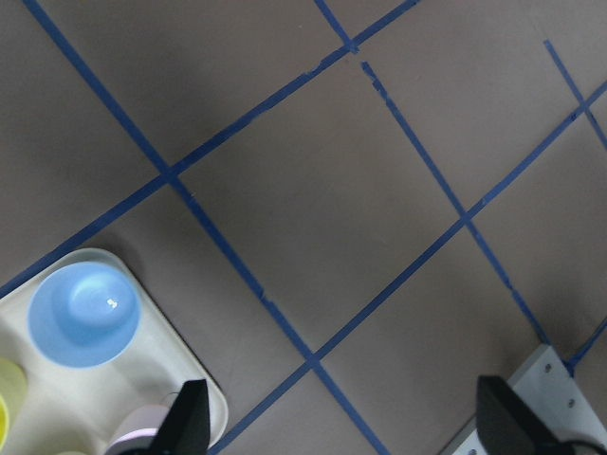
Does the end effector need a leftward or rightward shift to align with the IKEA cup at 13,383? Left.
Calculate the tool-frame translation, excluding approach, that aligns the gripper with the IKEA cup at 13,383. 242 mm to the left and 82 mm down.
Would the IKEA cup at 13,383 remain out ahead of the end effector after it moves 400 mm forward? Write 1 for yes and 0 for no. 0
